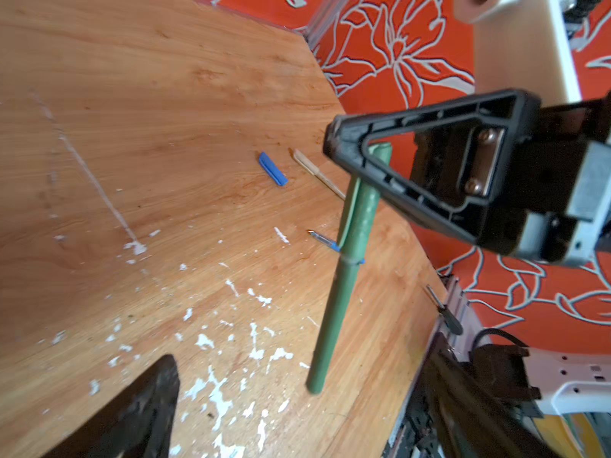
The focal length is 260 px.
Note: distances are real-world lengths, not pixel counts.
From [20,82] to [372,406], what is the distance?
0.520 metres

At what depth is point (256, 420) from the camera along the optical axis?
10.25 inches

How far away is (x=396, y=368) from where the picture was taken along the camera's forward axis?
41.7 centimetres

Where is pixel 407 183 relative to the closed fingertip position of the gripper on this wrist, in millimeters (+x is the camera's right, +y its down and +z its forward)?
(49, -67, 23)

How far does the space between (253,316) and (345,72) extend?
66.4 cm

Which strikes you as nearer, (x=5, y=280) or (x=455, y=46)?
(x=5, y=280)

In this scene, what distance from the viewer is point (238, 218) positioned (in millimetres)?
333

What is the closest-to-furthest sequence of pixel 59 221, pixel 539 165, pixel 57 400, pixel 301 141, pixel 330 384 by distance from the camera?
pixel 539 165 → pixel 57 400 → pixel 59 221 → pixel 330 384 → pixel 301 141

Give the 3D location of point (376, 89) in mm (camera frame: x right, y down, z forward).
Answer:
(186, -343, 667)

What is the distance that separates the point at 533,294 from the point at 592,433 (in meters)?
0.489

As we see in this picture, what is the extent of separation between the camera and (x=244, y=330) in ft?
0.936

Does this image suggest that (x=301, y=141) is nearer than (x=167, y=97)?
No

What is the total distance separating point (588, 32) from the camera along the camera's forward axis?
0.432 meters

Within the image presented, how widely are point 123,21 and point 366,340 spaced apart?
1.758 feet

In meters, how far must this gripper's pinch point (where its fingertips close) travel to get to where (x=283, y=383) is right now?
0.228

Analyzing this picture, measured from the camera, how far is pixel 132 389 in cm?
7.4

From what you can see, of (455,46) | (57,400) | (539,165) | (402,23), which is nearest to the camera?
(539,165)

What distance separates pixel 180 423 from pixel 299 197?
299 millimetres

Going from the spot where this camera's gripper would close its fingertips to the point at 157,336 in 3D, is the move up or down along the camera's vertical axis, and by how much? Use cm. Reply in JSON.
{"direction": "down", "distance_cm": 4.2}

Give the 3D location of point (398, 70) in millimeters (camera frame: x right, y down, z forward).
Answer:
(229, -363, 622)

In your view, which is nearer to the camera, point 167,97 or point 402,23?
point 167,97

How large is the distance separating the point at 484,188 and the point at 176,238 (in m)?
0.271

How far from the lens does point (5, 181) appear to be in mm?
204

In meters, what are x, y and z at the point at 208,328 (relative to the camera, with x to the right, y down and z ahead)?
(-0.098, 0.093, 0.263)

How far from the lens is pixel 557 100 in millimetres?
118

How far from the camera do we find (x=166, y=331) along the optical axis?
0.239 m

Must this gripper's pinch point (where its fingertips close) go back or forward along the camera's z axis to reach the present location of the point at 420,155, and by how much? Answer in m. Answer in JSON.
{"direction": "forward", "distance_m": 0.053}
